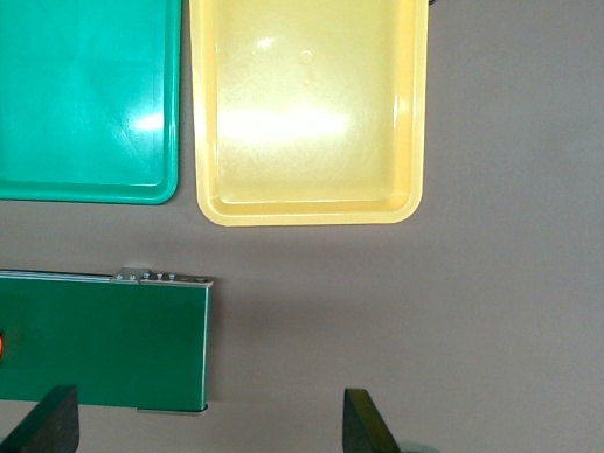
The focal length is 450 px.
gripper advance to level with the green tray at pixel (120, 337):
34.7 centimetres
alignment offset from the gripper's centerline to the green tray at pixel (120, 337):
left by 12.8 centimetres, down by 9.9 centimetres
